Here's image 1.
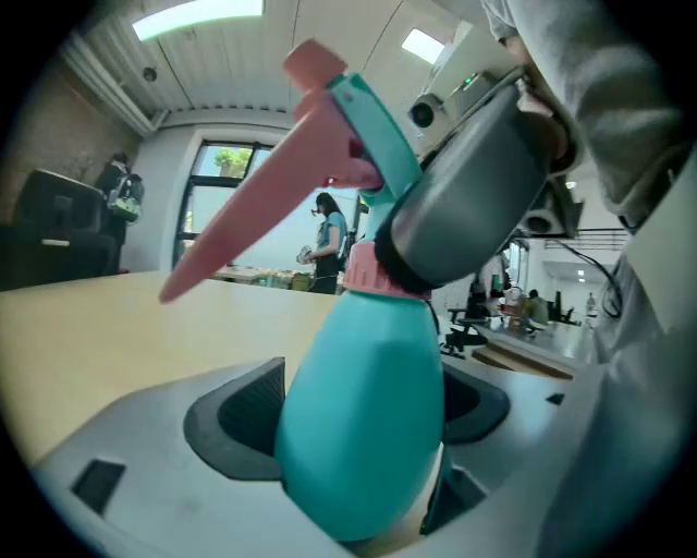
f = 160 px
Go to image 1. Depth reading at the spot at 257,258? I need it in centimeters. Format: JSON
{"value_cm": 213}
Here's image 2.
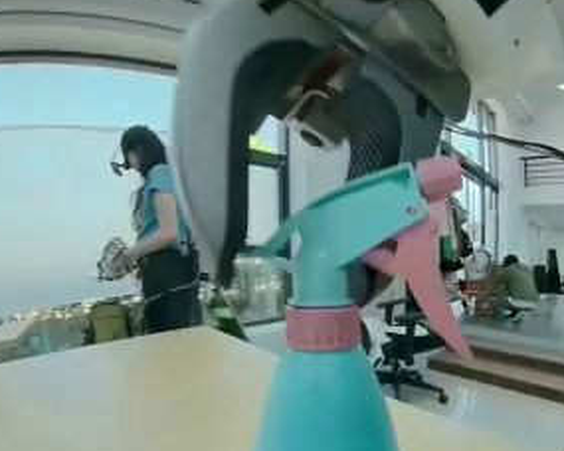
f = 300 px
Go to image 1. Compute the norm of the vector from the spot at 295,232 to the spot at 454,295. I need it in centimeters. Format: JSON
{"value_cm": 251}
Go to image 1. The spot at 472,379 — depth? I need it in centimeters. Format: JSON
{"value_cm": 7}
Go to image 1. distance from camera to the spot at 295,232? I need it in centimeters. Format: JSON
{"value_cm": 224}
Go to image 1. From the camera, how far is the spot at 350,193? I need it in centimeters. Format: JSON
{"value_cm": 239}
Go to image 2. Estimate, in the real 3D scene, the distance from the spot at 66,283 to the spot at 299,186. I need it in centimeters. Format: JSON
{"value_cm": 199}
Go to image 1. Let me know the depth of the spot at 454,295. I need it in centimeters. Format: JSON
{"value_cm": 221}
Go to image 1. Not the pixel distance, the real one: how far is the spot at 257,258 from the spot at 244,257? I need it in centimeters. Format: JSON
{"value_cm": 19}
